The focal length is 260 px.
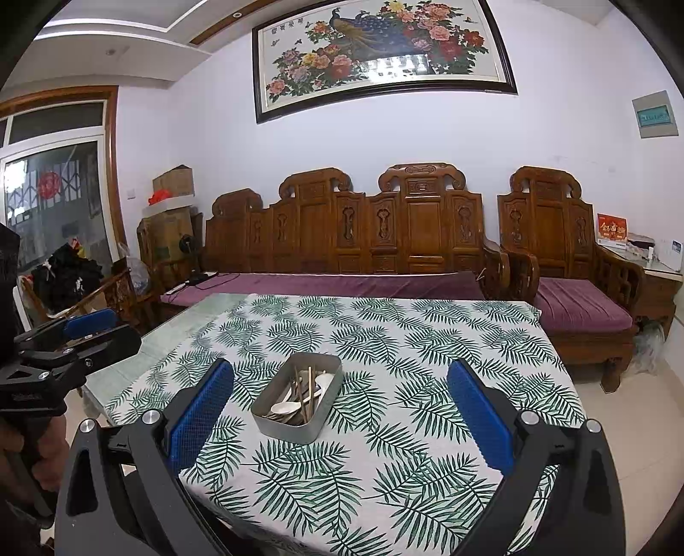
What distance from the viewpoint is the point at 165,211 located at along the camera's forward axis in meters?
1.739

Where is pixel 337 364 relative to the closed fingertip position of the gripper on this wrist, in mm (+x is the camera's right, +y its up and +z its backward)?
(-7, -129, -430)

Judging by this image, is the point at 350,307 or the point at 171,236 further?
the point at 171,236

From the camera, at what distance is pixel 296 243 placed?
1.759 m

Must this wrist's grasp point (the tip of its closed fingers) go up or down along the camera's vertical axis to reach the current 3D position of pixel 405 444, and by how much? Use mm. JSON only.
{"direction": "down", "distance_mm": 224}

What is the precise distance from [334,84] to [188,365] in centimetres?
178.4

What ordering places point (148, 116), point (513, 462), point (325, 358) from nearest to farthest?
point (513, 462), point (325, 358), point (148, 116)

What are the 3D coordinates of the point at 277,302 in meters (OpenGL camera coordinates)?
(-0.249, -0.053, -1.020)

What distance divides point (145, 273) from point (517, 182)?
2.685m

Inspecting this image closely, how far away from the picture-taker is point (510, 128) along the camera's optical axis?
111.6 centimetres

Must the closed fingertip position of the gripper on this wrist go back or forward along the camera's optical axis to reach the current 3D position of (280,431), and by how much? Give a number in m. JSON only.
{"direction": "forward", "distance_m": 0.266}

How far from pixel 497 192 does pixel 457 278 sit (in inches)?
23.47

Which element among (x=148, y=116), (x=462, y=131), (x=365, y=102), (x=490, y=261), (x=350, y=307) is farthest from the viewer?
(x=148, y=116)

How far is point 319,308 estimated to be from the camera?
3.051ft

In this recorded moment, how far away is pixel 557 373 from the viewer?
1.410 feet

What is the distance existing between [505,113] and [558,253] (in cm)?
89.9

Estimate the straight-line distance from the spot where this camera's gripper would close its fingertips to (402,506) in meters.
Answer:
0.314

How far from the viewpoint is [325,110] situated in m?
1.464

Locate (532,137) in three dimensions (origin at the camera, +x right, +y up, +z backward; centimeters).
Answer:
(116.4, 91.7, -107.8)

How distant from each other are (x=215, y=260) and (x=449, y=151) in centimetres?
194.9

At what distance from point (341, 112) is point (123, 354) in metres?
1.788

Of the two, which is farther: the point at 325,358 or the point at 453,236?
the point at 453,236

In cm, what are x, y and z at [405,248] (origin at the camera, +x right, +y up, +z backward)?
(37.9, 23.5, -150.6)

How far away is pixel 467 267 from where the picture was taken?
1383 mm

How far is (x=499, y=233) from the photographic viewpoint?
135.8 centimetres

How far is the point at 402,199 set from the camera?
148.0 cm
